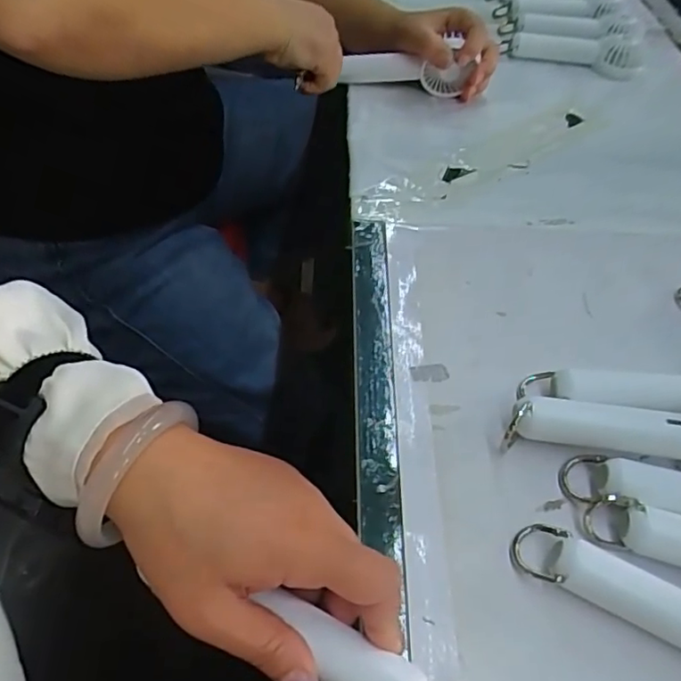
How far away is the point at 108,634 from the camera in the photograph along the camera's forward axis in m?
0.373

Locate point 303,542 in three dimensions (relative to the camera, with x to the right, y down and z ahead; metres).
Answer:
(-0.015, 0.080, 0.226)

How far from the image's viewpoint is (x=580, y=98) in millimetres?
601

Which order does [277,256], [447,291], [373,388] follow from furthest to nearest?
[277,256] → [447,291] → [373,388]

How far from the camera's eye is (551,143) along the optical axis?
540mm

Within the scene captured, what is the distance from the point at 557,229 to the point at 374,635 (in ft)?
1.133

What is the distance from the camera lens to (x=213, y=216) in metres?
0.843

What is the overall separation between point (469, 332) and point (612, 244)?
0.165 m

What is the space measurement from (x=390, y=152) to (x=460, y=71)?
123mm

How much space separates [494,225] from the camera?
456 millimetres

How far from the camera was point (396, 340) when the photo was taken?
37.7 centimetres

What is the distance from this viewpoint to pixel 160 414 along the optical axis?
0.252m

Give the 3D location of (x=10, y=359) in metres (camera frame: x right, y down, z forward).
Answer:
(-0.154, 0.009, 0.267)

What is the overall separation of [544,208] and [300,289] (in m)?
0.703

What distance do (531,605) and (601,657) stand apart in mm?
36

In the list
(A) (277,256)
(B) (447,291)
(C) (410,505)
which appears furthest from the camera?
(A) (277,256)

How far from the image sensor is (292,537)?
0.226 metres

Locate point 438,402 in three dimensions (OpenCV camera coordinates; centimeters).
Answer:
(5.9, 3.8, 34.7)

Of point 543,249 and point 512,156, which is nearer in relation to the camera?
point 543,249

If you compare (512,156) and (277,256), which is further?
(277,256)

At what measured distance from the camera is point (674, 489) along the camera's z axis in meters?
0.300

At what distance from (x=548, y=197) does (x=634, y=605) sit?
12.92 inches

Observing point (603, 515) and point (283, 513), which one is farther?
point (603, 515)
